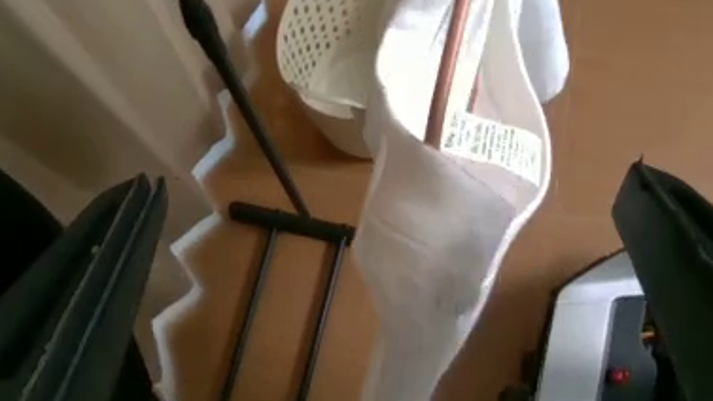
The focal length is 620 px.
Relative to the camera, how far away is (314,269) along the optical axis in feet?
4.557

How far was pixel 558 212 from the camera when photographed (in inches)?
53.58

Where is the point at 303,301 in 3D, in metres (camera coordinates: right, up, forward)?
(-0.120, -0.230, 1.367)

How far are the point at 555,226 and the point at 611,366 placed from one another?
380mm

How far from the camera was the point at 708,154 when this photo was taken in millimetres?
1374

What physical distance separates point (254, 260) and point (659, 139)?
96.8 centimetres

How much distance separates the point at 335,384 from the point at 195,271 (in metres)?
0.428

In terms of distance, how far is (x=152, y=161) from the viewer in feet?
3.762

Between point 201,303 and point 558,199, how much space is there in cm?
84.5

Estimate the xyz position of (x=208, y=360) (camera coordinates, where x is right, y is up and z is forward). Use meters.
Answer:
(-0.331, -0.360, 1.349)

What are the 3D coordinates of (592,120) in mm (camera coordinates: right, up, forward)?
(548, 185, 1430)

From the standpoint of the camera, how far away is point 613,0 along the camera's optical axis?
1523mm

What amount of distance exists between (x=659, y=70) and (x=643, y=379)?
773 millimetres

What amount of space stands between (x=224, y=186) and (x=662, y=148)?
1.025 metres

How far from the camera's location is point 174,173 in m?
1.264

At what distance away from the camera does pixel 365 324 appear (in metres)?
1.319

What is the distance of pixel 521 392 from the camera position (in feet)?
3.982

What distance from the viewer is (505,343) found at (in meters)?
1.286
